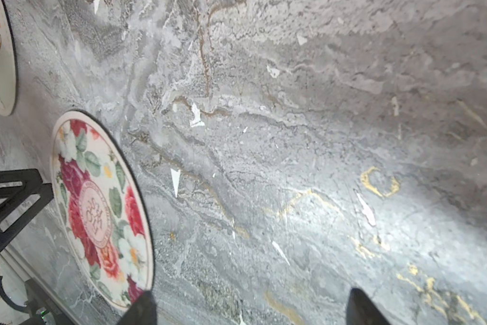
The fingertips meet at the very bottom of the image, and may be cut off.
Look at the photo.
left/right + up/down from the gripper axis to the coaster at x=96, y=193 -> It's 150 millimetres to the left and 95 millimetres down.
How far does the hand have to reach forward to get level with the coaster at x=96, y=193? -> The coaster at x=96, y=193 is 176 millimetres ahead.
